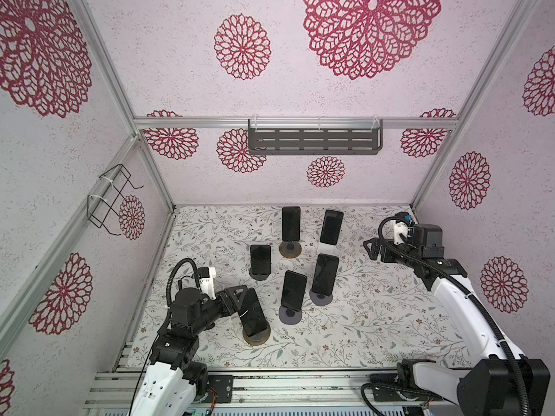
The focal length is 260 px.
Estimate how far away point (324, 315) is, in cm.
90.2
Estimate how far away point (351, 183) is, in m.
1.198
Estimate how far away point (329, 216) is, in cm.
121.4
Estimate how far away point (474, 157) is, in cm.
91.4
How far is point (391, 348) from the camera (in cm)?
83.3
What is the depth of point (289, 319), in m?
0.892
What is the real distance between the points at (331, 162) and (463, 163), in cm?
49.2
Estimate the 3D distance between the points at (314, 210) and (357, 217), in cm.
20.2
